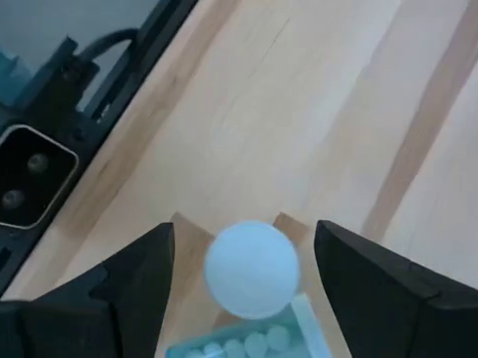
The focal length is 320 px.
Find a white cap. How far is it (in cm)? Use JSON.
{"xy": [250, 267], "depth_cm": 8.7}
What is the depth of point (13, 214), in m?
0.140
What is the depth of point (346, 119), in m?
0.155
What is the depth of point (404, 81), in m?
0.154
